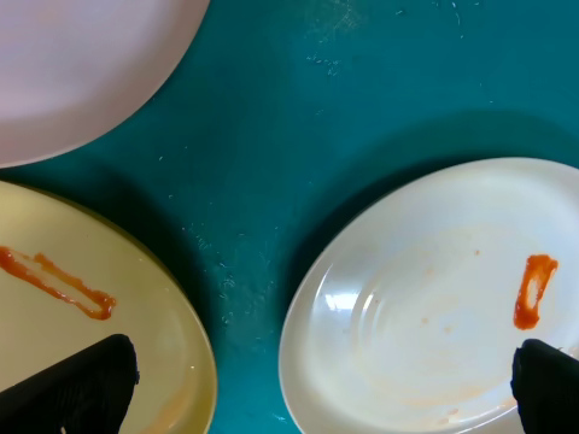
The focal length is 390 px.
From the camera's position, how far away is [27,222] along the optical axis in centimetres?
16.2

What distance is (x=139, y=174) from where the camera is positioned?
6.45 inches

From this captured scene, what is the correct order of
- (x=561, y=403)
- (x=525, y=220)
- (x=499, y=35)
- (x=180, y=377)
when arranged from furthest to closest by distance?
(x=180, y=377)
(x=525, y=220)
(x=499, y=35)
(x=561, y=403)

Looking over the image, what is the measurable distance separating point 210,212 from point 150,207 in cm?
2.4

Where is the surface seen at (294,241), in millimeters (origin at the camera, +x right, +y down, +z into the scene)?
(3, 11, 179)

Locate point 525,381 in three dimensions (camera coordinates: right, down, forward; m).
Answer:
(0.055, 0.038, 0.085)

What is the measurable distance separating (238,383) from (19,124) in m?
0.150

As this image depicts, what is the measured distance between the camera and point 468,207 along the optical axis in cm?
17.1

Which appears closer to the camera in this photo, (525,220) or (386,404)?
(525,220)

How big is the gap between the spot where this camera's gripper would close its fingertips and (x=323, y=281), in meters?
0.084

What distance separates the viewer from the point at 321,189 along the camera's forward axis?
0.560 feet

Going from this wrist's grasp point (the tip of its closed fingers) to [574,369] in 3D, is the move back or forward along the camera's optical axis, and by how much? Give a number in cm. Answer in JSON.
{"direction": "back", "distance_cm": 2.5}

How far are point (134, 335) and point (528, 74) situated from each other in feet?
0.690

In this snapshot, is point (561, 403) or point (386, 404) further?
point (386, 404)

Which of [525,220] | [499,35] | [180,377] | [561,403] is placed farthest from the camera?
[180,377]

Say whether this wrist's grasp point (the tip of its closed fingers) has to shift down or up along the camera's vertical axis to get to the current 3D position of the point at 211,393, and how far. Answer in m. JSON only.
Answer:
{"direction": "down", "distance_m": 0.047}

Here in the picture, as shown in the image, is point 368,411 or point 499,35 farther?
point 368,411

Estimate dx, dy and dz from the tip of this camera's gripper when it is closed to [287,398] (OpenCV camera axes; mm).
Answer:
(-8, 51, 89)

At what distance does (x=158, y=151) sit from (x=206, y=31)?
4.9 centimetres

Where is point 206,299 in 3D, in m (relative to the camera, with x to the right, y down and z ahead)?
(-0.038, 0.038, 0.186)

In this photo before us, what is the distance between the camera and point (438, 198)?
167 millimetres

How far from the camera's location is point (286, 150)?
0.537ft

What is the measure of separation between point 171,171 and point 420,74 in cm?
10.9

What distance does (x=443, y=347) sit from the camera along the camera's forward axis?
0.664 feet

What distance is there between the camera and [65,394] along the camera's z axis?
0.246ft

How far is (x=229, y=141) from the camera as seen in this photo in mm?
161
